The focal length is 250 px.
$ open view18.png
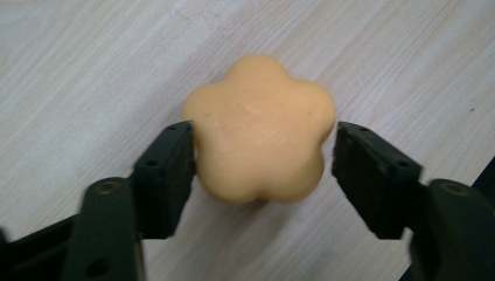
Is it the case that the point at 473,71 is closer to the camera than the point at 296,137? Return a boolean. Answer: false
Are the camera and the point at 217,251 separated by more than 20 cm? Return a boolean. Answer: false
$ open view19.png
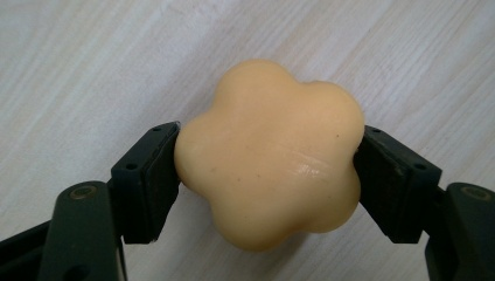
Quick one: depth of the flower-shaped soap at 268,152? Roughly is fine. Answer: about 8 cm
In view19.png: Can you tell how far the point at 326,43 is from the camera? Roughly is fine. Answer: about 12 cm
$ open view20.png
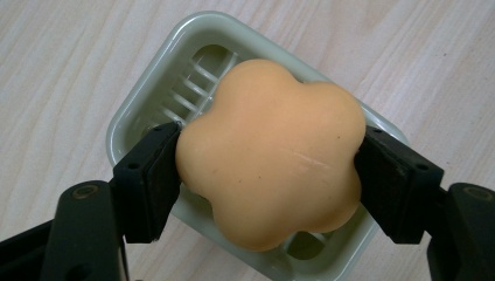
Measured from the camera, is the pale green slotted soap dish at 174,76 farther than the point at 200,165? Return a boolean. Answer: true
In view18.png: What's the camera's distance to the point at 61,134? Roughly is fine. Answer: about 13 cm
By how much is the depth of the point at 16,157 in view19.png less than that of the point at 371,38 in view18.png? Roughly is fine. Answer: 3 cm
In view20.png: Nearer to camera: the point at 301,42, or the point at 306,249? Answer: the point at 306,249
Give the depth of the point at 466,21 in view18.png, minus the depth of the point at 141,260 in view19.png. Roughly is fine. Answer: 3 cm
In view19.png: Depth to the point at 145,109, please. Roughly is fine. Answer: about 12 cm
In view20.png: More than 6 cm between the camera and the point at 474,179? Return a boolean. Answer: true
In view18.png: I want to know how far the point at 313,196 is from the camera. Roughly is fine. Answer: about 13 cm
